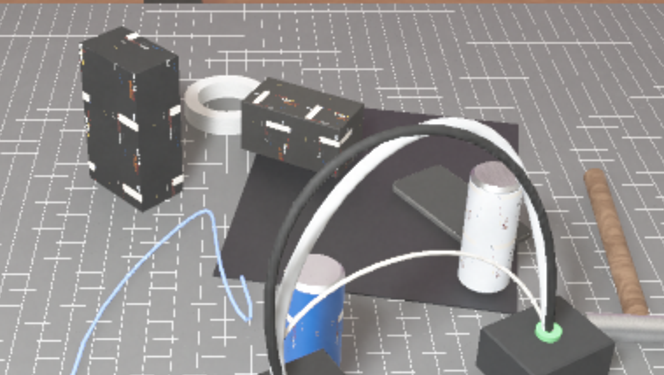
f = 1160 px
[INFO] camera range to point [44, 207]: 1.30 m
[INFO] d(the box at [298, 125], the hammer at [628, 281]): 0.41 m
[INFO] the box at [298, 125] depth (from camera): 1.35 m
